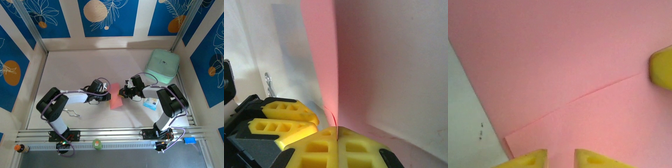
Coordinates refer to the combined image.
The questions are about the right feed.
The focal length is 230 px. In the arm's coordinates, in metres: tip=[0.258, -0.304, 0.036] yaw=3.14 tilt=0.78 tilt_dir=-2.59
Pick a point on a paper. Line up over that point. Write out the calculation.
Paper: pixel (557, 34)
Spot straight below the gripper: (534, 147)
Error right in the picture ≈ 0.013 m
Error up in the picture ≈ 0.053 m
Picture right, in the arm's axes = (cos(yaw), sin(yaw)) = (cos(3.14), sin(3.14)) = (-1.000, 0.002)
Picture up, in the arm's axes = (-sin(yaw), cos(yaw)) = (-0.002, -1.000)
Move = error right * picture right + error up * picture up = 0.013 * (-1.000, 0.002) + 0.053 * (-0.002, -1.000) = (-0.013, -0.053) m
Goal = tip + move = (0.258, -0.304) + (-0.013, -0.053) = (0.245, -0.357) m
Distance to move = sqrt((-0.013)^2 + (-0.053)^2) = 0.055 m
Lined up to begin with (within 0.02 m)? 0.055 >= 0.02, so no
